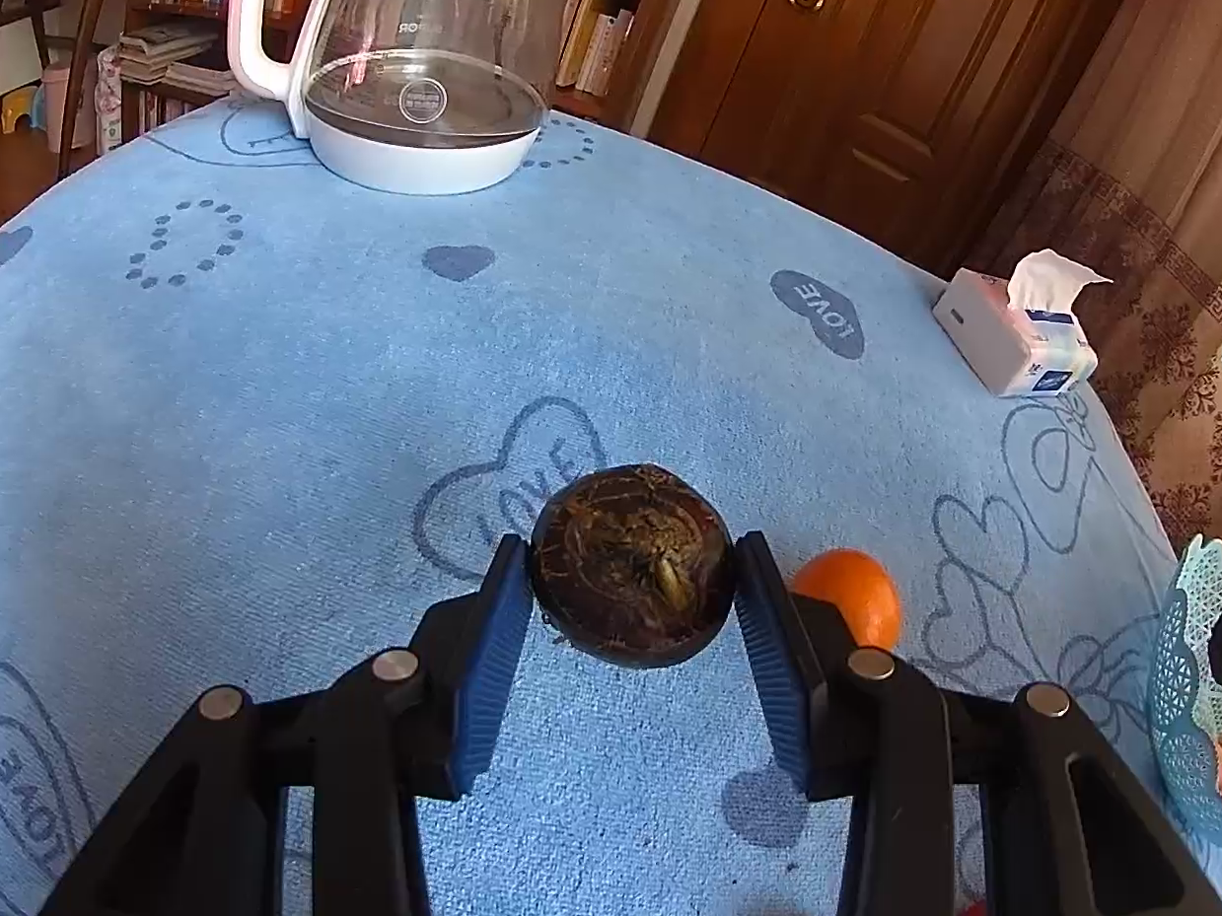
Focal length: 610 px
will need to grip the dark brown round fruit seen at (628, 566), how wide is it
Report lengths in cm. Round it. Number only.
4
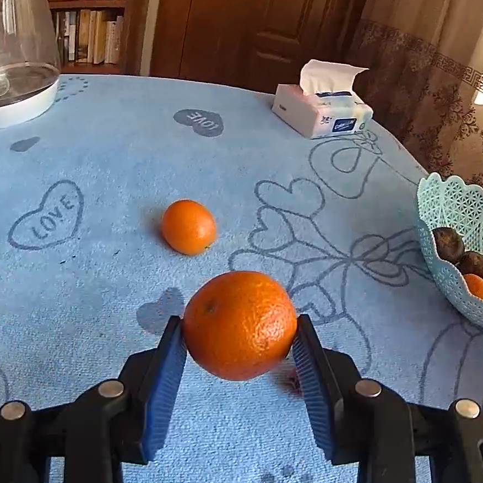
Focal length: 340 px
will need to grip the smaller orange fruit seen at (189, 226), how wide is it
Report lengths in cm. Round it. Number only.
4
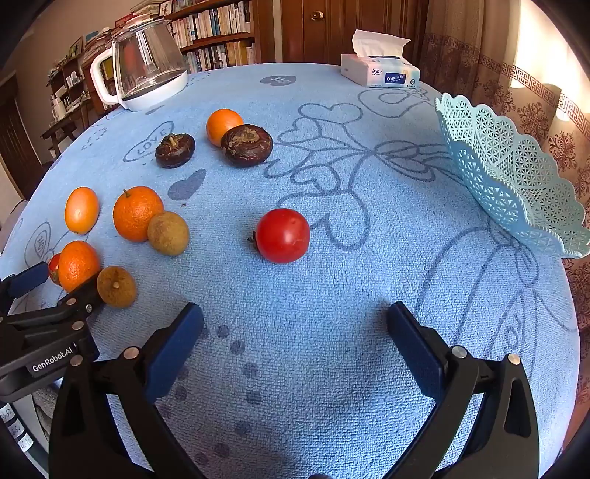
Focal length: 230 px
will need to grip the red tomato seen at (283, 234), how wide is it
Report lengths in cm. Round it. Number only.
3
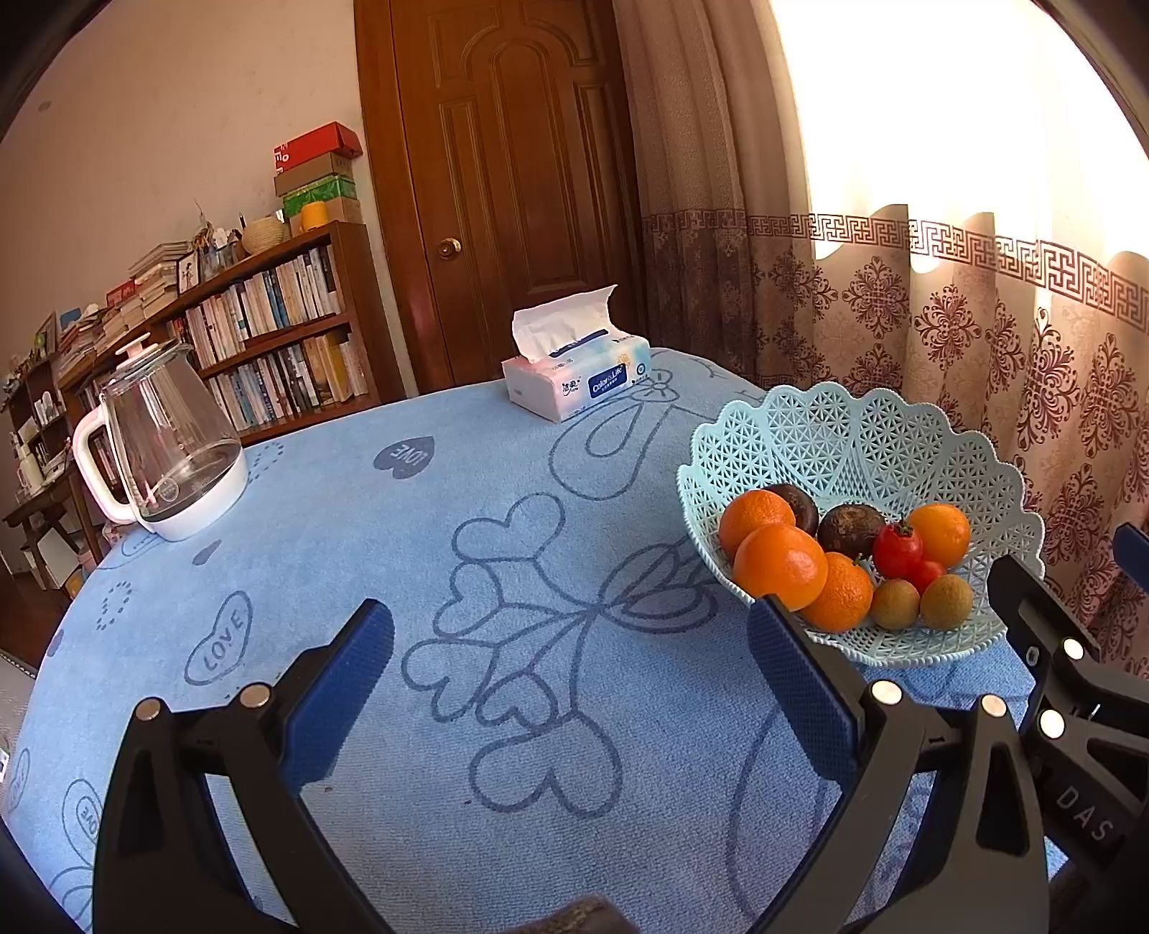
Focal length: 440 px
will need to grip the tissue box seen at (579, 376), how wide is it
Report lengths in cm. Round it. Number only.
13
